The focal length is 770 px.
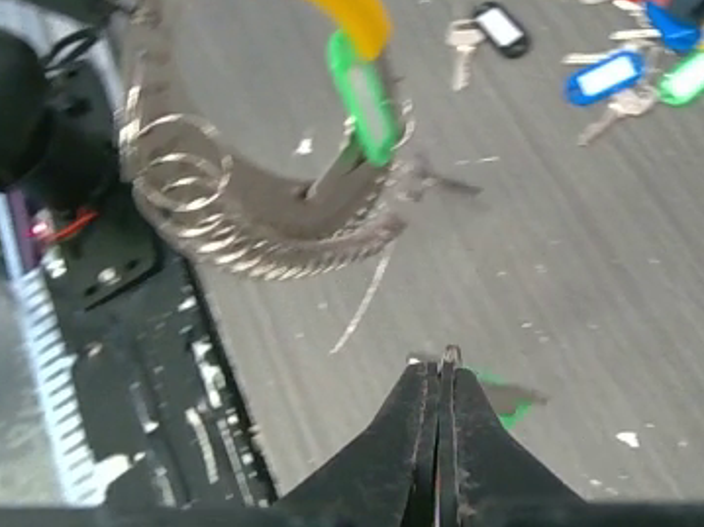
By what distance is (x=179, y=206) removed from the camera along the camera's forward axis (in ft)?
0.626

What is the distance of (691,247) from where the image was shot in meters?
0.398

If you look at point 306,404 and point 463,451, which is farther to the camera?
point 306,404

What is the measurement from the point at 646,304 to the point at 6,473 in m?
0.424

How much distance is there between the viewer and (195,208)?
192 millimetres

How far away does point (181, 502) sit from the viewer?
0.475 m

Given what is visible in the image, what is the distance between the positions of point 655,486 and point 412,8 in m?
0.343

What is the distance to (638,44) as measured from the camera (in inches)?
17.52

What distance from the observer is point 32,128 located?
1.602ft

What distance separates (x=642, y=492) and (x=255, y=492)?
8.69 inches

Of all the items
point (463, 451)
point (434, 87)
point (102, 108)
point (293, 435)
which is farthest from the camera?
point (102, 108)

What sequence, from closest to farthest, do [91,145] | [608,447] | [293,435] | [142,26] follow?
[142,26] → [608,447] → [293,435] → [91,145]

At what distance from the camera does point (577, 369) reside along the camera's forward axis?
1.322ft

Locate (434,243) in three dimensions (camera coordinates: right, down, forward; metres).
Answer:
(0.050, -0.012, 0.462)

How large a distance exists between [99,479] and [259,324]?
0.141m

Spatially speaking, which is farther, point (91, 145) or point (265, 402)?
point (91, 145)

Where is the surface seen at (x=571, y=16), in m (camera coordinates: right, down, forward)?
(0.138, -0.155, 0.473)

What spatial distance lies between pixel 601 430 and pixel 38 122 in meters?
0.377

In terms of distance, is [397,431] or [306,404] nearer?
[397,431]

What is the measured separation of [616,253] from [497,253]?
0.225ft

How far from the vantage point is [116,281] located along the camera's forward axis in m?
0.541

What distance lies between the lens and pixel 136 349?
0.524 m

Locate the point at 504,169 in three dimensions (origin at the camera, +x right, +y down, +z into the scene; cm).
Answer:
(9.2, -5.7, 45.8)
